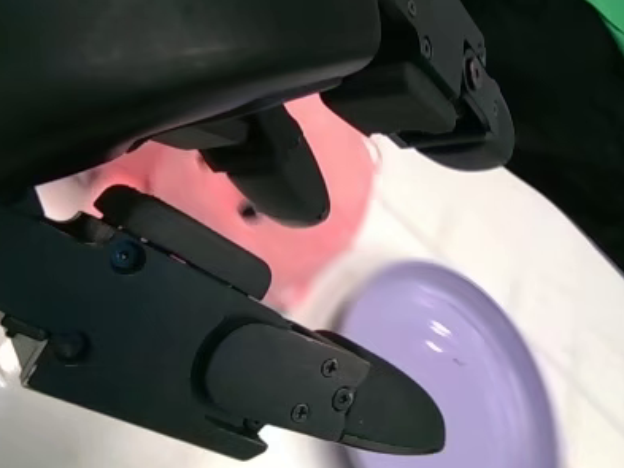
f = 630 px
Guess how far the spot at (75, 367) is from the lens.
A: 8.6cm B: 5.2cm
A: 8.6cm
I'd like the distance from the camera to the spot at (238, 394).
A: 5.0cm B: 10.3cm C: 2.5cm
B: 10.3cm
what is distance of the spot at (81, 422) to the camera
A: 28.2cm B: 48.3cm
A: 28.2cm
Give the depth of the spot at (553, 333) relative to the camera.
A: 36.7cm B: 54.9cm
B: 54.9cm
